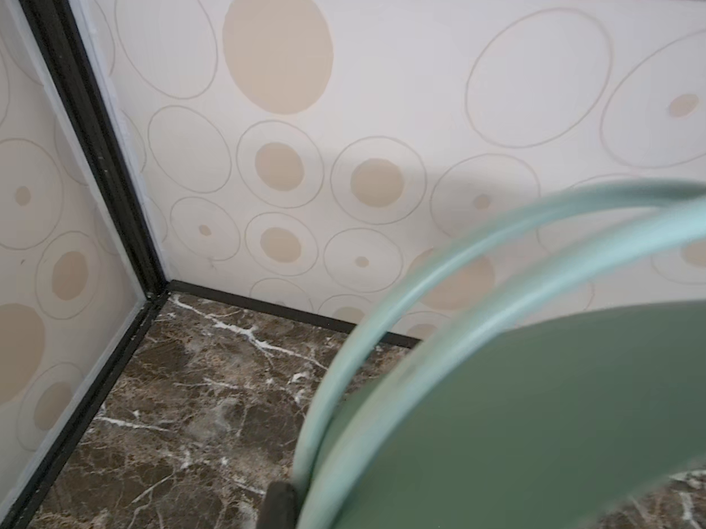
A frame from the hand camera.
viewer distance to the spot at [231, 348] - 49.9 cm.
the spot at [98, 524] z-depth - 34.3 cm.
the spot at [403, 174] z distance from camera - 42.1 cm.
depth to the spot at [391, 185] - 43.1 cm.
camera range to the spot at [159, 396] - 44.1 cm.
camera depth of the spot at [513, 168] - 40.0 cm.
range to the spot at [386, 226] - 46.8 cm.
